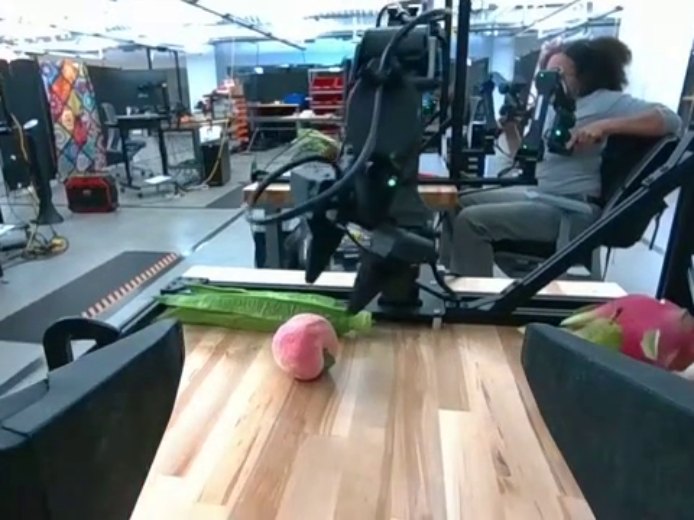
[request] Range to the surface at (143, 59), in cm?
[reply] 522.1 cm or so.
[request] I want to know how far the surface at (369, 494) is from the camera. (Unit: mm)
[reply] 386 mm or so.
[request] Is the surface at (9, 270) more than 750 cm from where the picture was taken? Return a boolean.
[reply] false
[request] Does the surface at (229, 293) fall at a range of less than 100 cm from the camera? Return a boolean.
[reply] true
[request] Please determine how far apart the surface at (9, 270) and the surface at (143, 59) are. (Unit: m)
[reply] Around 3.078 m.
